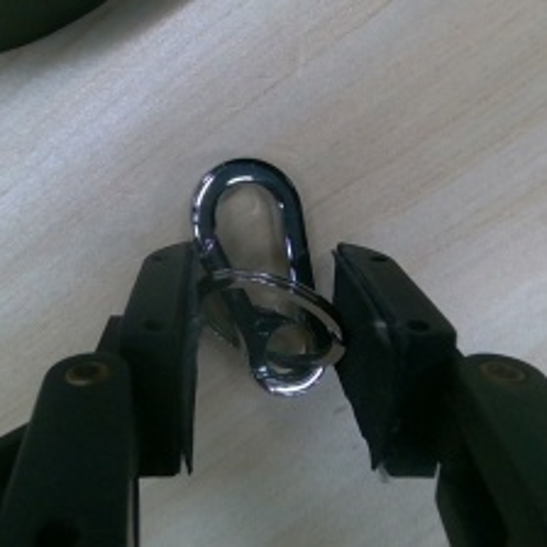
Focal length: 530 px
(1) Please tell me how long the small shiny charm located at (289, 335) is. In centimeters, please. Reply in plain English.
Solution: Approximately 4.6cm.
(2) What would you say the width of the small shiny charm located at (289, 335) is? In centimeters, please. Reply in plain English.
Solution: About 1.9cm.
